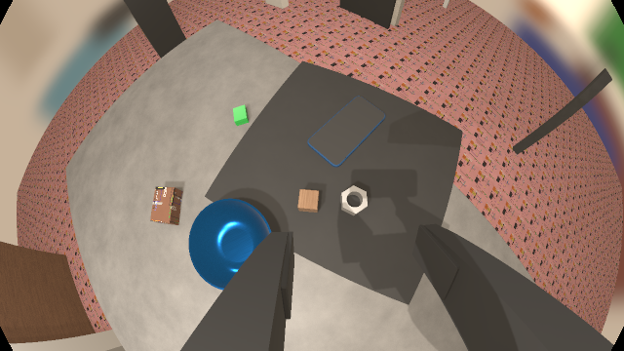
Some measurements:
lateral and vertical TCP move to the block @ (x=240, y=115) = left by 15.2 centimeters, then up by 6.0 centimeters
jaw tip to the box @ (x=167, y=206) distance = 35.4 centimeters
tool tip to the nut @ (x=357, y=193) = 24.0 centimeters
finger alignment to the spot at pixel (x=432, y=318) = right by 18.2 centimeters, then down by 24.6 centimeters
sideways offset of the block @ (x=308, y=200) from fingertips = left by 2.2 centimeters
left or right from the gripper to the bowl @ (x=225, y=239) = left
